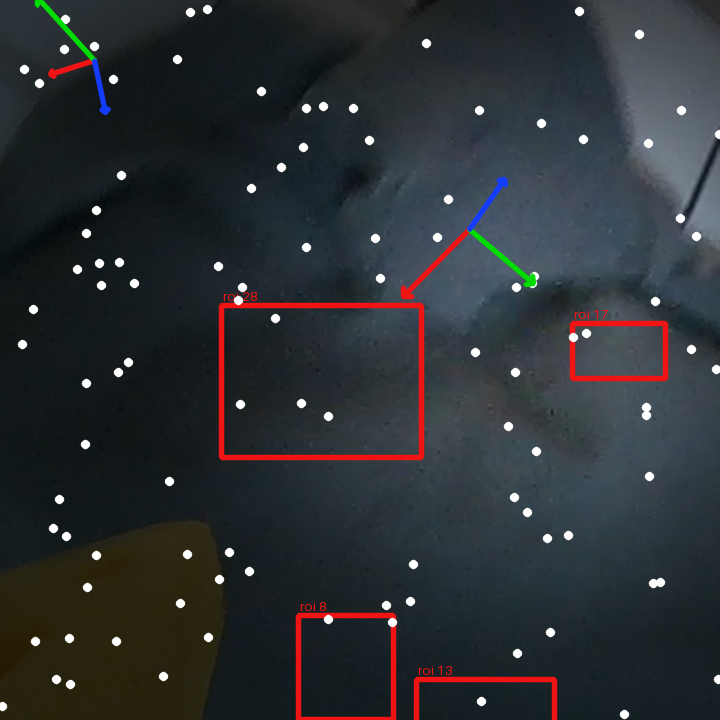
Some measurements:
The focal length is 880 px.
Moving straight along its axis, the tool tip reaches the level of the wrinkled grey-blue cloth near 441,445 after fifteen centimetres.
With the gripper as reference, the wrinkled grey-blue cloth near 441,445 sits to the left.
